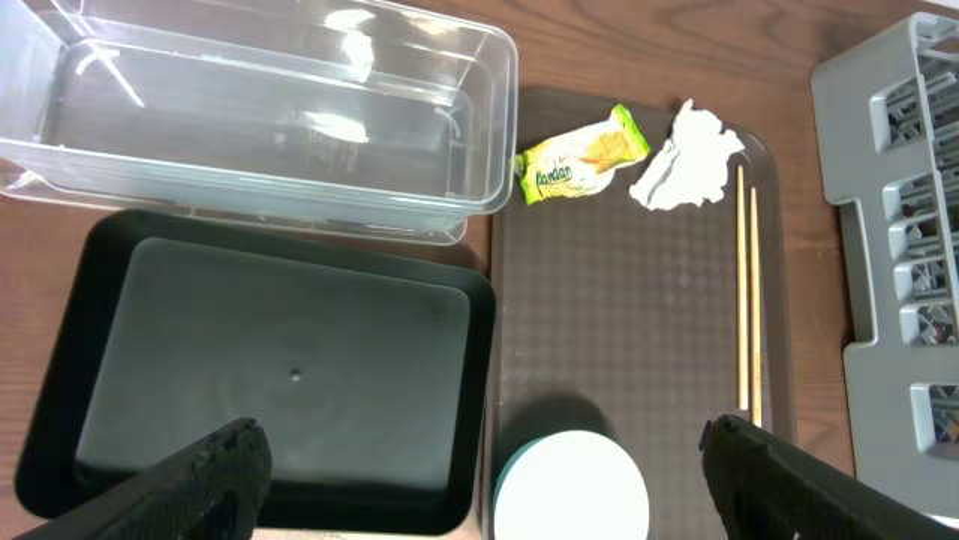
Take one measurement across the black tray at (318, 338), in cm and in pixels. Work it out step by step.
Real size ≈ 27.7 cm
Opposite edges: (53, 359), (481, 411)
Size in pixels = sqrt((481 - 53)^2 + (411 - 359)^2) = 431 px
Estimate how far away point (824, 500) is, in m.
0.062
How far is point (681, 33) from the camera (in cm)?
50.9
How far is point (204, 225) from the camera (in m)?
0.341
